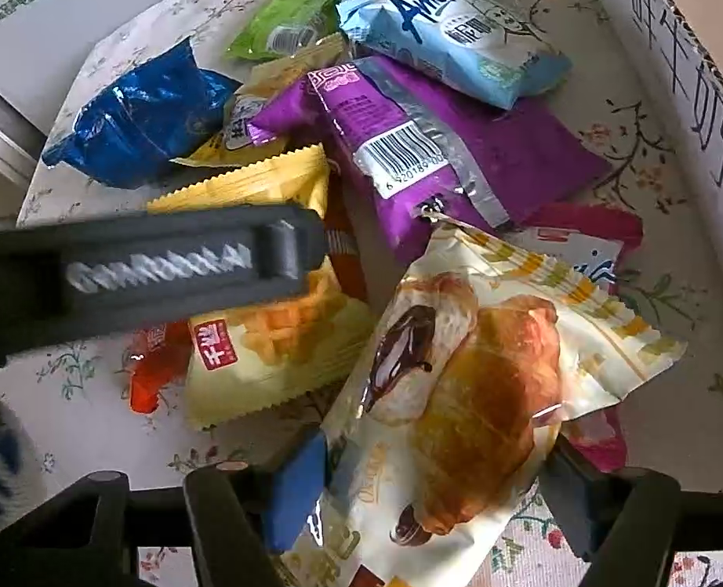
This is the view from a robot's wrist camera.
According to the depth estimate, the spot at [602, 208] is 7.1 inches from the camera.
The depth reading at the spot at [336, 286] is 7.2 inches.
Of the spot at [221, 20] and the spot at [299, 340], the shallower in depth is the spot at [299, 340].
